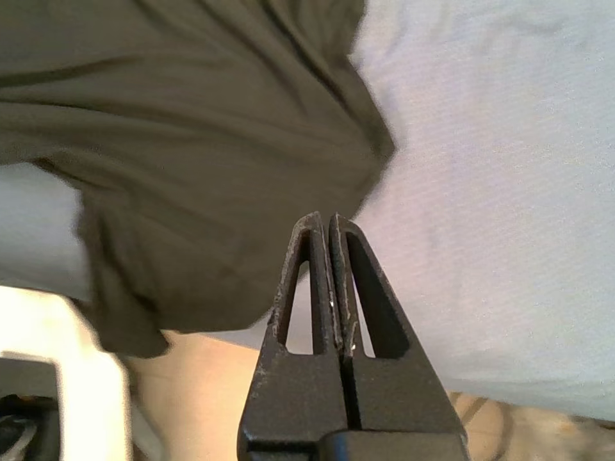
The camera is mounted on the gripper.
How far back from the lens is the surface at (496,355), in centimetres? The surface at (496,355) sits about 40.4 cm away.
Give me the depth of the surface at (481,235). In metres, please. Around 0.407 m.
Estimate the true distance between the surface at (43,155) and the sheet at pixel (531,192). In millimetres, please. approx 448 mm
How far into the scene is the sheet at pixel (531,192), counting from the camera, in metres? 0.428 m from the camera.
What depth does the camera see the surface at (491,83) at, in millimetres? 443 mm or so.
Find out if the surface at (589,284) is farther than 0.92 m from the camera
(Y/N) N.
